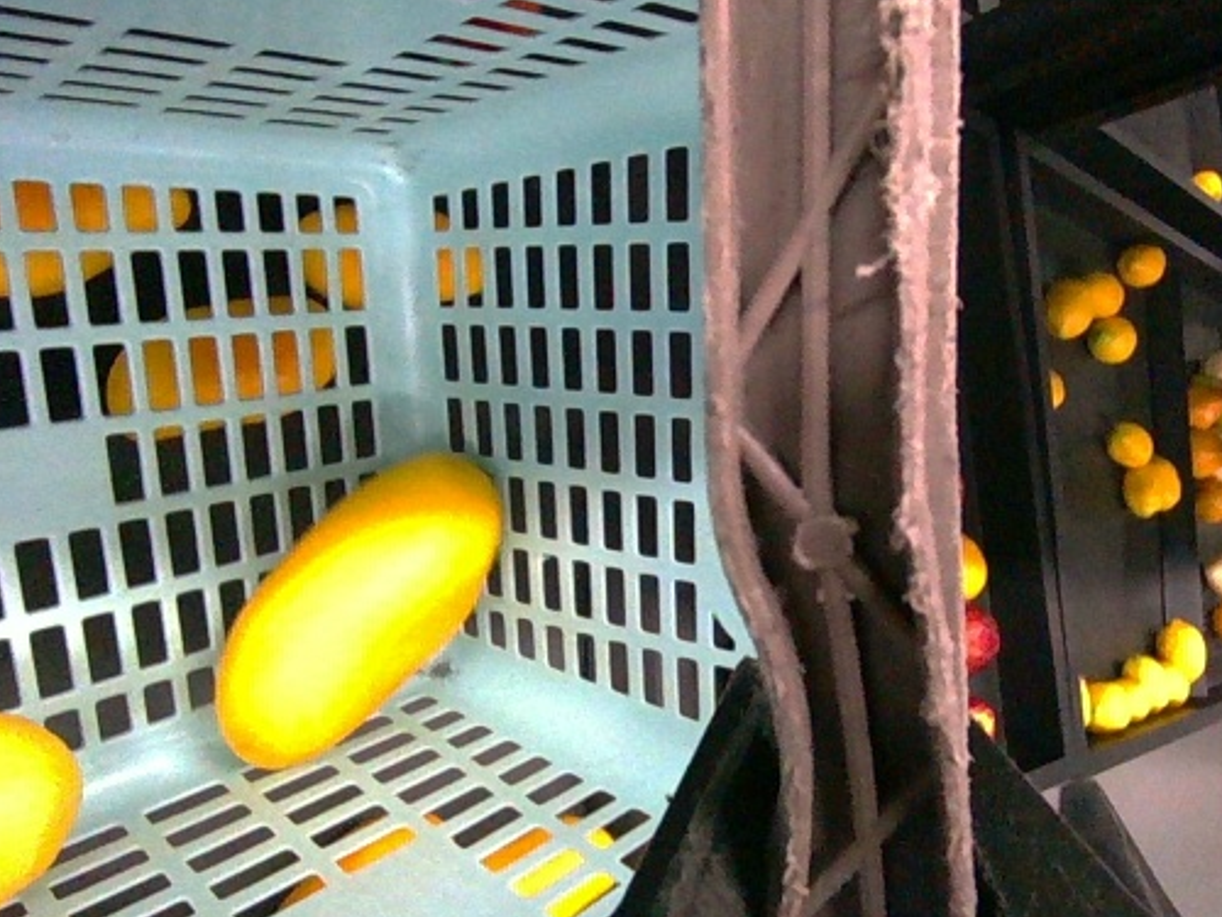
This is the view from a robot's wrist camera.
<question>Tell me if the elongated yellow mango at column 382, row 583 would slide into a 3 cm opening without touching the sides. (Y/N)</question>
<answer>N</answer>
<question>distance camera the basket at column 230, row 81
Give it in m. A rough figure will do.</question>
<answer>around 0.25 m</answer>
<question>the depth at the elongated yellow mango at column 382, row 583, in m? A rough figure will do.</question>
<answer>around 0.30 m</answer>
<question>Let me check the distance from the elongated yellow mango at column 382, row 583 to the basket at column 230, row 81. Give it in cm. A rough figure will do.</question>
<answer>around 15 cm</answer>
